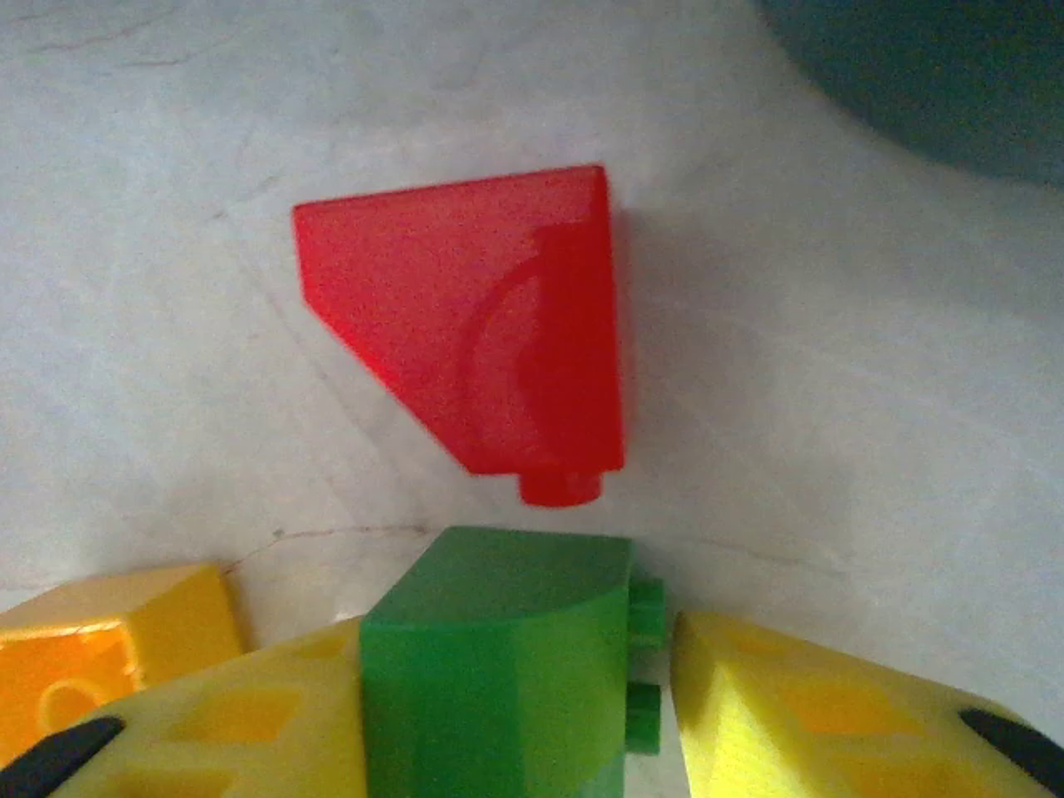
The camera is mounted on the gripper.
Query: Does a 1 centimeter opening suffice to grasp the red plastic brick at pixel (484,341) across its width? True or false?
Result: false
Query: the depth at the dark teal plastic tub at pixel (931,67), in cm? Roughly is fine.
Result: 8
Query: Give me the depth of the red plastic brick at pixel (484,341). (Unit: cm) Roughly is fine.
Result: 6
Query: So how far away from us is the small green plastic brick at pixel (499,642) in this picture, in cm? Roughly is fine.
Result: 7
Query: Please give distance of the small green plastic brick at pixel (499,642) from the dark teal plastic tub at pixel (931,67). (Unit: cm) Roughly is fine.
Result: 8
